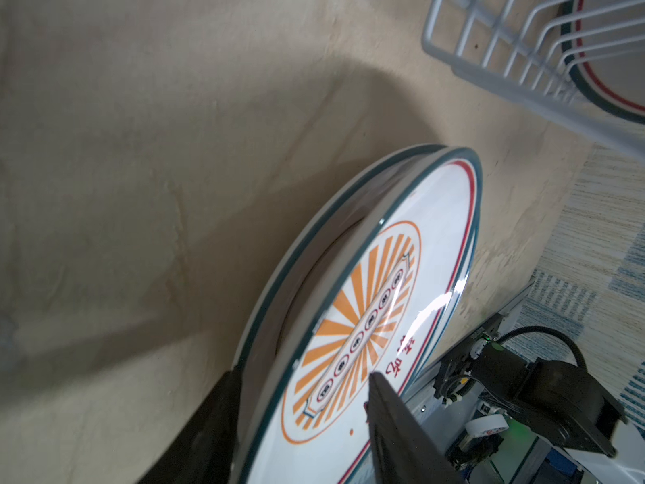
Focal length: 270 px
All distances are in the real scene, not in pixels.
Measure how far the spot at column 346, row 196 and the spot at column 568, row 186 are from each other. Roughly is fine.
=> about 58 cm
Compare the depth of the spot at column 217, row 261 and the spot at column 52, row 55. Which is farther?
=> the spot at column 217, row 261
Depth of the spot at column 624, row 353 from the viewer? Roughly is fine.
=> about 56 cm
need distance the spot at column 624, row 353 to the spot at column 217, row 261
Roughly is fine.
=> about 78 cm
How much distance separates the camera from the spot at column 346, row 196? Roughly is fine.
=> about 10 cm
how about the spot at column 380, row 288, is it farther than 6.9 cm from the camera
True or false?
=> true
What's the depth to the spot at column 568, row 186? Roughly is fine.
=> about 50 cm
